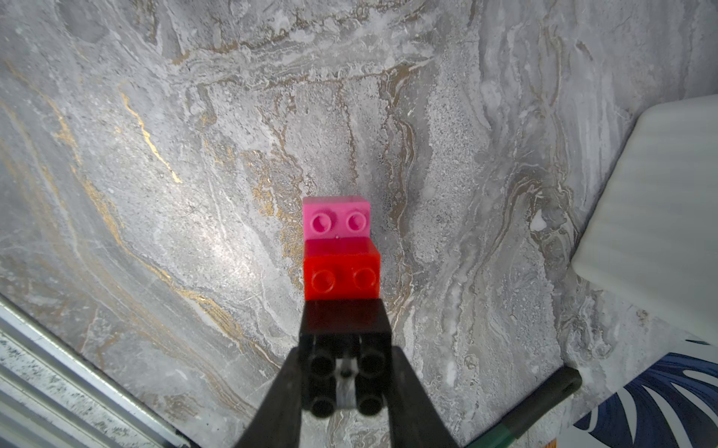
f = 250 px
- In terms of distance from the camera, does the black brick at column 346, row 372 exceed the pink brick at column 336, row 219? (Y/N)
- N
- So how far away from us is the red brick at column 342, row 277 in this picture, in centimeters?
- 9.9 cm
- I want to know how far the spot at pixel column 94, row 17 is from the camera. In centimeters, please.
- 15.6 cm
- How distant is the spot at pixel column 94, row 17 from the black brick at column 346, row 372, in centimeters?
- 23.9 cm
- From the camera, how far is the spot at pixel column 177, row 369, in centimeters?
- 22.2 cm
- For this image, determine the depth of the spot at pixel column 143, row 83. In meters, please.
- 0.169 m
